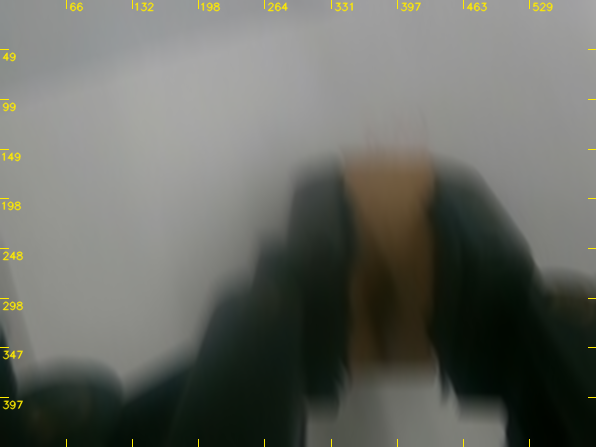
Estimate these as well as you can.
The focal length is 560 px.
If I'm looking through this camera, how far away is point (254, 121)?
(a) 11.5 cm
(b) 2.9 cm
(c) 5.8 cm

a

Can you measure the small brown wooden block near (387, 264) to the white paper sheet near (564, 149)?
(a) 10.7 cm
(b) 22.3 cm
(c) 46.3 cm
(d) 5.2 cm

d

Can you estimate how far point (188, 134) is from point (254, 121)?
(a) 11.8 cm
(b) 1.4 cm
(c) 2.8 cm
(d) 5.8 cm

b

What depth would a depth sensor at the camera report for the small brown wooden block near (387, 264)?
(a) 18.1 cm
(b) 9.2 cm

b

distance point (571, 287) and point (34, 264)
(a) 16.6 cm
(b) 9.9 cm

b

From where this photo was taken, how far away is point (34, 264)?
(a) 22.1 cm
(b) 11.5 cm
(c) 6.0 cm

b

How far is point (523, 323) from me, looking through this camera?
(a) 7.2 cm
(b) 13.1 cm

a

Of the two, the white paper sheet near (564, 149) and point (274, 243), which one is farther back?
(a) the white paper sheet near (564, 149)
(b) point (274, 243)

a

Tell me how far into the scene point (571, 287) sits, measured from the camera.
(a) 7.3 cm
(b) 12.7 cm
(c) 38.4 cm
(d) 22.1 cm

a

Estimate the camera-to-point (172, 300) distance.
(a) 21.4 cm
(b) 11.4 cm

b

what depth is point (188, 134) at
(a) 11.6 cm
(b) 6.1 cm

a

